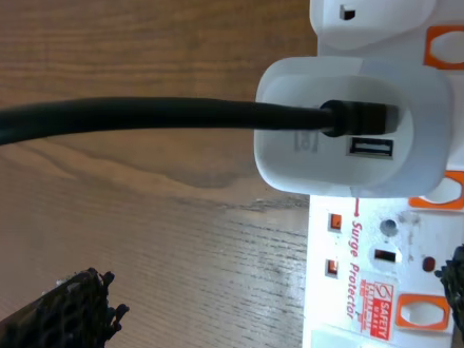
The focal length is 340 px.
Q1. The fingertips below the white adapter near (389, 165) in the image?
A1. Yes.

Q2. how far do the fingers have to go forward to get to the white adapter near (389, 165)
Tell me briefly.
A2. About 2.7 cm, forward only.

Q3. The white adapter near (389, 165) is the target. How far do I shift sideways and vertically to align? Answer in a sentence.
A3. Jog 4.0 cm to the right and 2.6 cm up.

